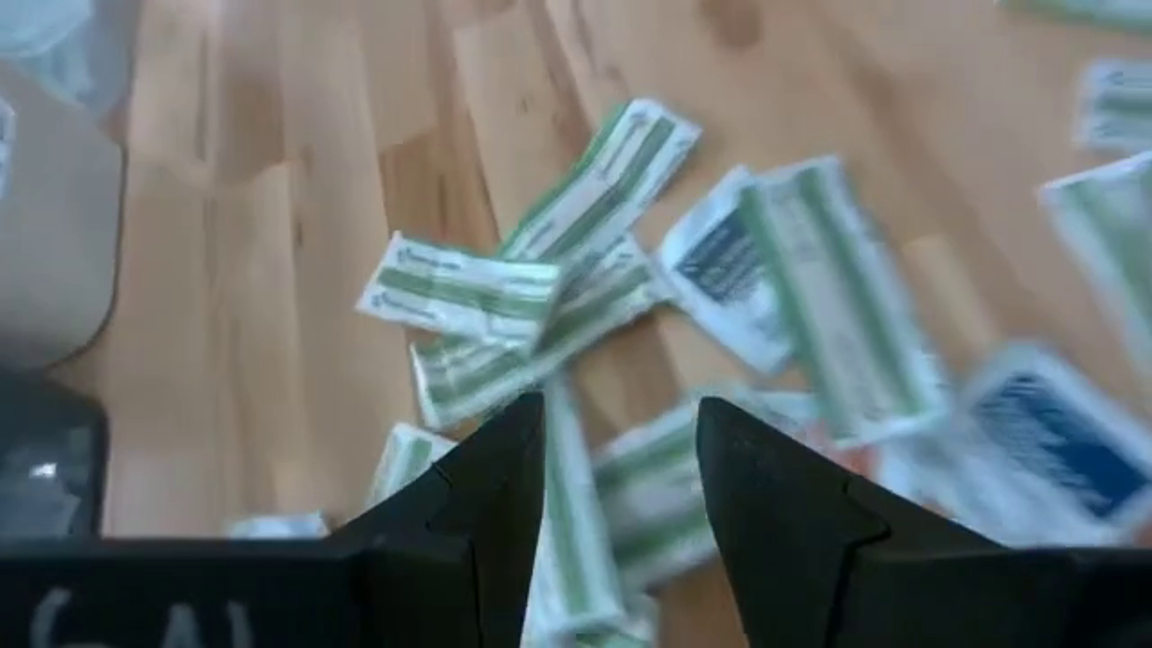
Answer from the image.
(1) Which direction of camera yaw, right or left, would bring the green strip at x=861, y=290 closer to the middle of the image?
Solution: Right.
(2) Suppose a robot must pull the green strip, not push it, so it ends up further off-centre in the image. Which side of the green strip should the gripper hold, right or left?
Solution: Right.
